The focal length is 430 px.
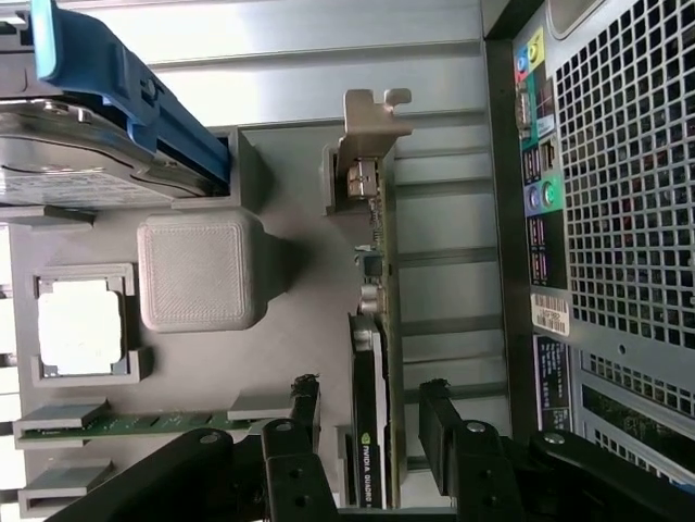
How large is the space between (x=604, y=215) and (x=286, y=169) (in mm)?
159

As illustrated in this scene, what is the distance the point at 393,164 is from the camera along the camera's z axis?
24.6 cm

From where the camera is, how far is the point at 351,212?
23.7 centimetres

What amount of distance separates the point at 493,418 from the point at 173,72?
27.2cm

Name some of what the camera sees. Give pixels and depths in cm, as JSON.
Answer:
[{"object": "gpu", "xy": [371, 303], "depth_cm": 17.1}, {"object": "computer case", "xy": [619, 163], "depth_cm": 15.2}, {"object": "gray holder", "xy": [293, 326], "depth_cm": 24.3}]

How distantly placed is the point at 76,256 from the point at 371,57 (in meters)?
0.202

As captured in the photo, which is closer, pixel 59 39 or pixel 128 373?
pixel 59 39

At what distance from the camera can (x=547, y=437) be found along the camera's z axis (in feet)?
0.328

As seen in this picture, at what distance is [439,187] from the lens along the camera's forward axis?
0.807ft

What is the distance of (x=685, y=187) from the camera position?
0.124 m

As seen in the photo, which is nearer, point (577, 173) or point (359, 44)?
point (577, 173)

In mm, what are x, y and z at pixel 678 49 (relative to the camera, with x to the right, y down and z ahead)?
(96, -63, 123)

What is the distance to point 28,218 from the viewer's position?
8.29 inches

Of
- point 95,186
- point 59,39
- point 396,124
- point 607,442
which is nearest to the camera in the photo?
point 59,39

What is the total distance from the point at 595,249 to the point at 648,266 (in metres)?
0.029

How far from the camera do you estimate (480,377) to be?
0.248m

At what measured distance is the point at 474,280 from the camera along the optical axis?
0.246m

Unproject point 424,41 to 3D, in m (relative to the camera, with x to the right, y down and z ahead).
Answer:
(0.044, -0.128, 0.243)
